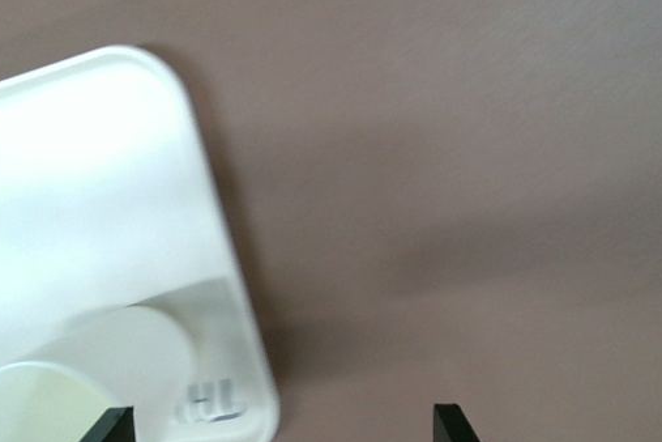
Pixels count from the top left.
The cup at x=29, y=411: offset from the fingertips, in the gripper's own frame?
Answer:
Left: 11.9 cm, down: 3.0 cm, forward: 6.1 cm
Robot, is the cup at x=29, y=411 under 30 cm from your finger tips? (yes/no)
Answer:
Yes
